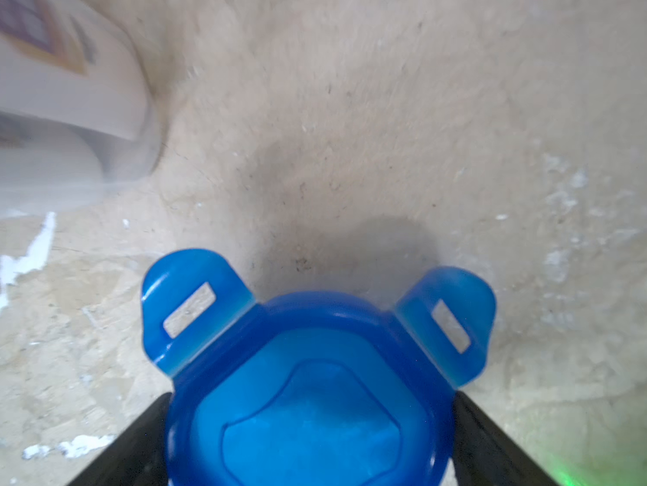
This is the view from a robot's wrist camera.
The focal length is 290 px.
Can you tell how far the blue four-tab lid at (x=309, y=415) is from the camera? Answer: approx. 80 mm
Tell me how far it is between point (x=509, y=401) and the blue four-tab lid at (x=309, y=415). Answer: approx. 92 mm
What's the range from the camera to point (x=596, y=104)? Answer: approx. 102 mm
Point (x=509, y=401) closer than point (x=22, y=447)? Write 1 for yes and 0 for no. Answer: 1
